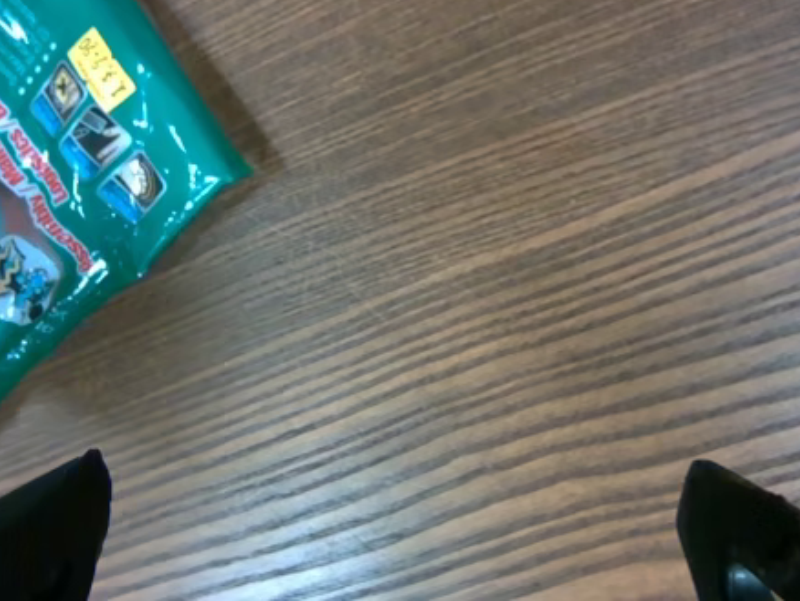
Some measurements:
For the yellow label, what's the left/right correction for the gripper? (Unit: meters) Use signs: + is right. -0.085
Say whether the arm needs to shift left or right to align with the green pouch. left
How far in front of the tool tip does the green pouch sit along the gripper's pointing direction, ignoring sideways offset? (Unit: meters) 0.107
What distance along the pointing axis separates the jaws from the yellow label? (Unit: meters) 0.106
